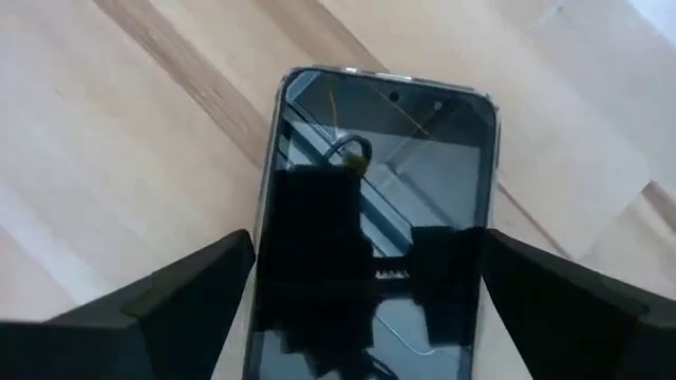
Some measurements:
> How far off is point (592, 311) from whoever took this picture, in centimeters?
6.7
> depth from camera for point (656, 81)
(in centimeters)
12.3
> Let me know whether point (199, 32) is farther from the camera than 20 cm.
No
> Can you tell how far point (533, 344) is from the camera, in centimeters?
8.3
